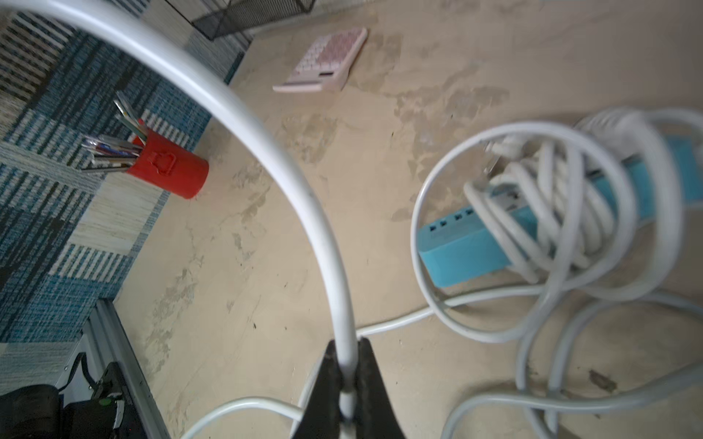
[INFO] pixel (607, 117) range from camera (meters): 0.132
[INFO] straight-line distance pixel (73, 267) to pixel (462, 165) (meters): 0.812
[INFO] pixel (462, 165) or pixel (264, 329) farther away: pixel (264, 329)
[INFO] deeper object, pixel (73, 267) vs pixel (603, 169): pixel (73, 267)
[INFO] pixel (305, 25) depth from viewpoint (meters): 0.539
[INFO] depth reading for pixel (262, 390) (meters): 0.290
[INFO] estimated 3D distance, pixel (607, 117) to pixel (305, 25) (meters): 0.578
